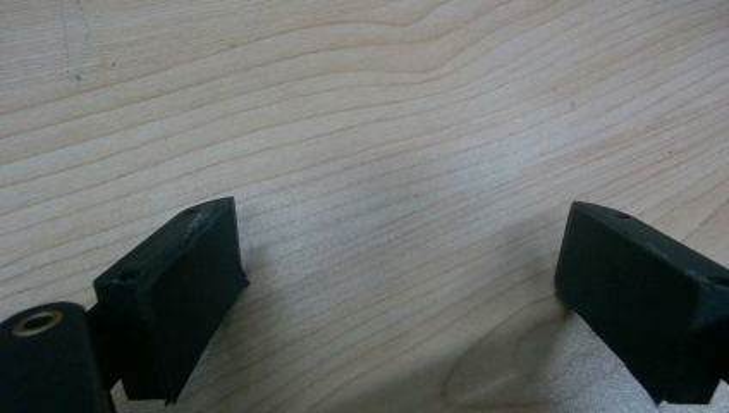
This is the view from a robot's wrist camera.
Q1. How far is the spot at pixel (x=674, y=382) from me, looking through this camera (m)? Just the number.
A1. 0.062

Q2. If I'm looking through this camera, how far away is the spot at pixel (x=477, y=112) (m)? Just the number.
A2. 0.126

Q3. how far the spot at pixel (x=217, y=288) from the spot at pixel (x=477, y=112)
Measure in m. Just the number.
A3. 0.097

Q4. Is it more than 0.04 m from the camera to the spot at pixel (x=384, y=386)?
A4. yes

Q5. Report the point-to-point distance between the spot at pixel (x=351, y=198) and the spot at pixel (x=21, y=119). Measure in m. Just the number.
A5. 0.115

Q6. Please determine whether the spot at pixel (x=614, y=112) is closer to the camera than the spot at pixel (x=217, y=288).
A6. no

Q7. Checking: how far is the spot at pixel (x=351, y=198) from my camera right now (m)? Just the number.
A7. 0.111

